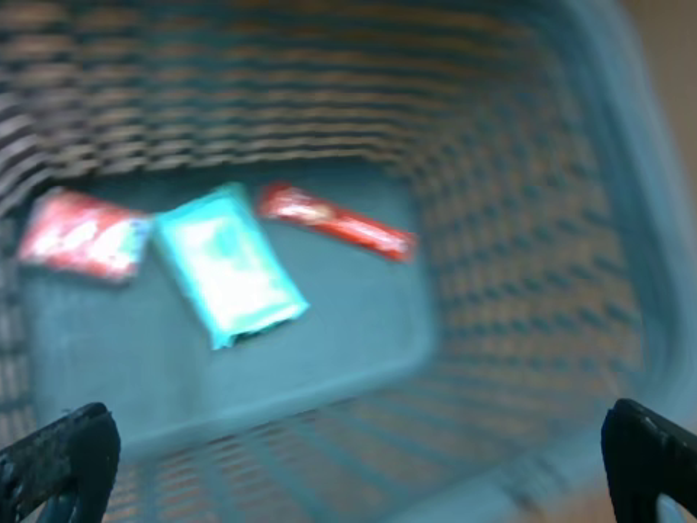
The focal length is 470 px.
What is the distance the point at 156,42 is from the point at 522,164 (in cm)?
26.9

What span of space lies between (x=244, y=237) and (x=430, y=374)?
0.215 m

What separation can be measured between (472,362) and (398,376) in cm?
7.4

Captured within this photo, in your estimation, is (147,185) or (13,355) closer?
(13,355)

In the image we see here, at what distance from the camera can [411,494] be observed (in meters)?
0.219

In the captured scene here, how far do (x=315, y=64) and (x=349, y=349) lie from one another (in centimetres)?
25.2

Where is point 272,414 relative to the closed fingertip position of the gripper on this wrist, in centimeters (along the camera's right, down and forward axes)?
(-6.7, 9.8, 31.2)

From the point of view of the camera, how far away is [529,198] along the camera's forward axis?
0.364 meters

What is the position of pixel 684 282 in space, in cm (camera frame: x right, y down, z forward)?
(20.7, 1.3, 28.1)

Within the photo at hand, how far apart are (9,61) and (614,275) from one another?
38.2cm

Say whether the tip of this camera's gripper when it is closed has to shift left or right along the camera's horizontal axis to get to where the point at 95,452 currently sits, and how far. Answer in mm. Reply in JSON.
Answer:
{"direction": "left", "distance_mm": 48}

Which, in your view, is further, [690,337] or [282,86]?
[282,86]

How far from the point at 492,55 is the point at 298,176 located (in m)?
0.208

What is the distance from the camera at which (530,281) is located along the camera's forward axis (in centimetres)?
37.1

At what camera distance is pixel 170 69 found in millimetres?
292

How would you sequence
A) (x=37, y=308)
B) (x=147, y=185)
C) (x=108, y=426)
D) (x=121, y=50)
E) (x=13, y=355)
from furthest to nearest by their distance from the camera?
(x=147, y=185) > (x=37, y=308) > (x=13, y=355) > (x=121, y=50) > (x=108, y=426)

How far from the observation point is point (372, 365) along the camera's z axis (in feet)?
1.481

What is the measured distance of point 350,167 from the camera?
48.6 centimetres

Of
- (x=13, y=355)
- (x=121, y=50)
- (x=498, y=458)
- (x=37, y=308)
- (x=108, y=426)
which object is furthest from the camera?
(x=37, y=308)

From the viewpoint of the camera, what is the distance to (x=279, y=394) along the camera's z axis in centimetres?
41.5

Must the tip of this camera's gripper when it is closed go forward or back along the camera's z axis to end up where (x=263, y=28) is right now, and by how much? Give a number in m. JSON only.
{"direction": "forward", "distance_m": 0.183}

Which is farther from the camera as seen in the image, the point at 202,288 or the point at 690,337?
the point at 202,288

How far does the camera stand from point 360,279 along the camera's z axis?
0.467 meters

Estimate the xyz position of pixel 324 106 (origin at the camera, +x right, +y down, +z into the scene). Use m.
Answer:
(-0.019, -0.124, 0.378)

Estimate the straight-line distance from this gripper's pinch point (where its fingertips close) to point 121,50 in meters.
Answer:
0.264

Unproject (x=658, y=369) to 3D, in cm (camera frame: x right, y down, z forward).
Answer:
(18.8, 6.6, 27.8)

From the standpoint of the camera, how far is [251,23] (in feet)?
0.894
